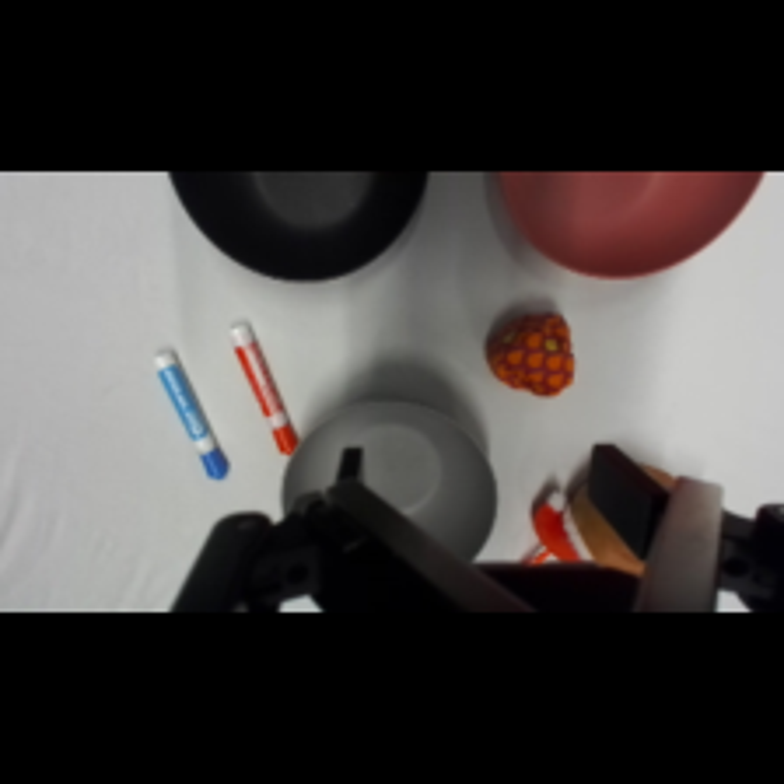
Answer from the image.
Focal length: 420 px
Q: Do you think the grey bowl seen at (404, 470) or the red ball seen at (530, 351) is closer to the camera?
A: red ball
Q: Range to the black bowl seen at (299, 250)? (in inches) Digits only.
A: 13.1
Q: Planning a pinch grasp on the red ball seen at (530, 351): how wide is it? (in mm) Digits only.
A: 60
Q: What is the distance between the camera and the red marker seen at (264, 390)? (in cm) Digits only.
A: 36.4
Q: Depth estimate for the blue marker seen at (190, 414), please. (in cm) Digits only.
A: 37.2
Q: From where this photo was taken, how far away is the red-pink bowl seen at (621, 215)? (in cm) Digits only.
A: 33.1
